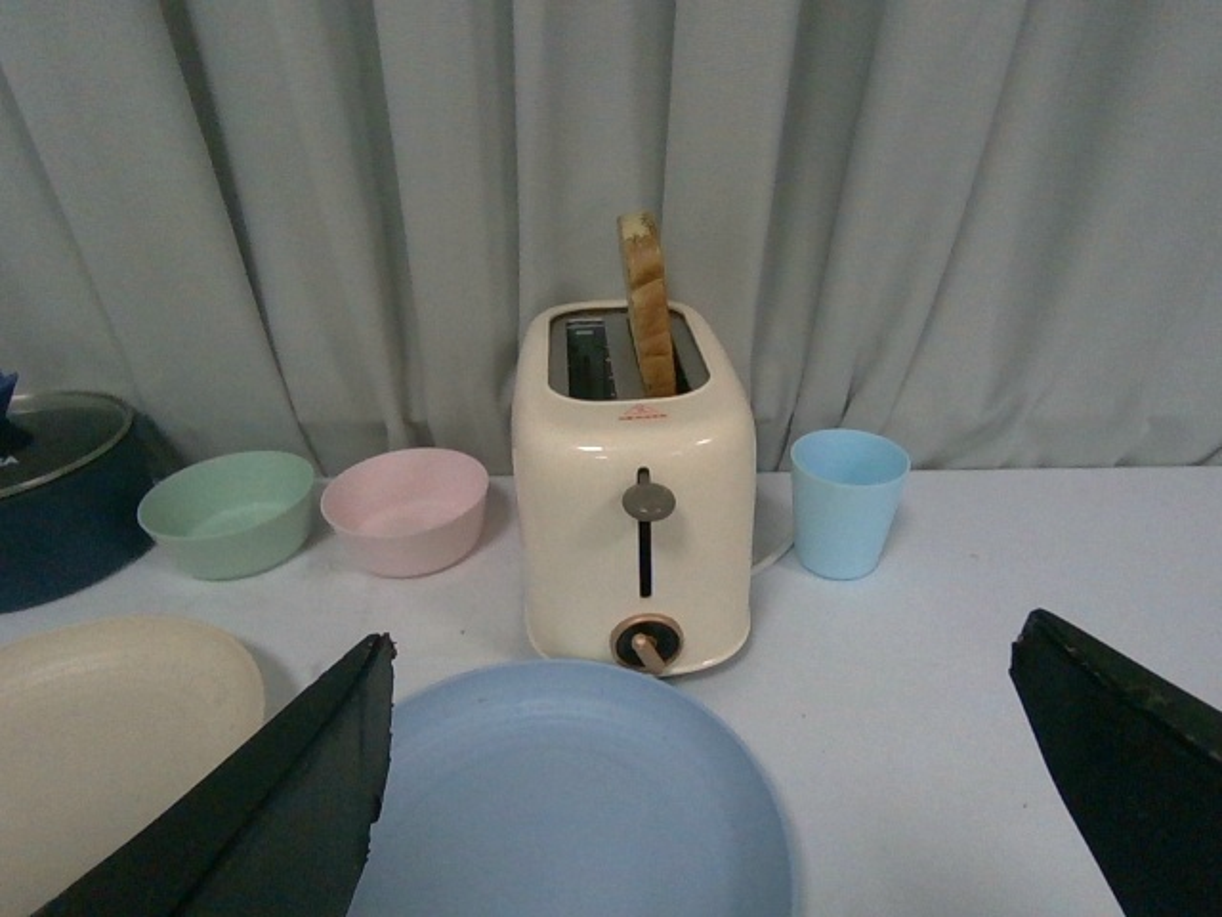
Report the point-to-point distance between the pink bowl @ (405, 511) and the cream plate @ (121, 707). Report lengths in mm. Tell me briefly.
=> A string stretched from the pink bowl @ (405, 511) to the cream plate @ (121, 707) would measure 226 mm.
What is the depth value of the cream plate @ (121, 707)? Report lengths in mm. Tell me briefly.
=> The cream plate @ (121, 707) appears at a camera distance of 424 mm.
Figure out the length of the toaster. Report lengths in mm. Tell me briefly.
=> Tip to tip, the toaster measures about 185 mm.
